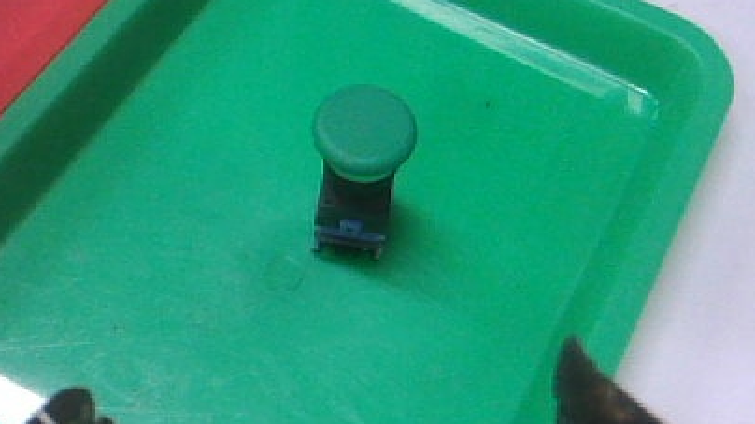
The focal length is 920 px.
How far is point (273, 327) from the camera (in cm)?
36.6
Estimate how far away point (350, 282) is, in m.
0.377
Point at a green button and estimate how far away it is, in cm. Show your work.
Pixel: (363, 126)
Edge pixels: (328, 97), (398, 167)
Size in the image = sqrt((398 - 328)^2 + (167 - 97)^2) = 99 px
Physical size ≈ 3.7 cm
Distance = focal length * physical size / size in the image = 920 * 3.7 / 99 = 34.4 cm
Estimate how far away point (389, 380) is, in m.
0.356
